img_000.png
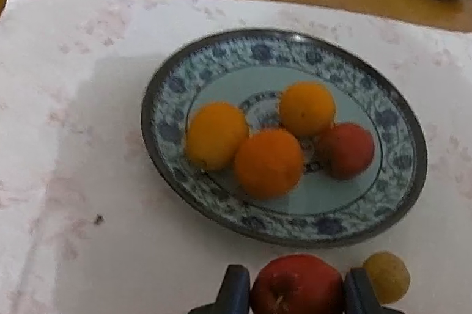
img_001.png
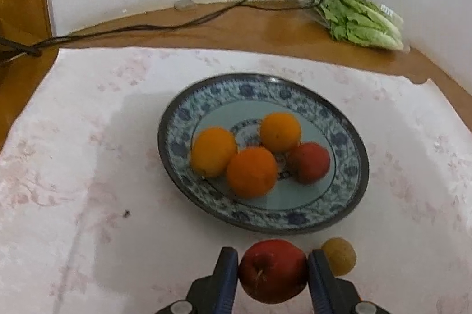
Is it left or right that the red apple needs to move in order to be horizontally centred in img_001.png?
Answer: Left
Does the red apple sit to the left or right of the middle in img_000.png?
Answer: Right
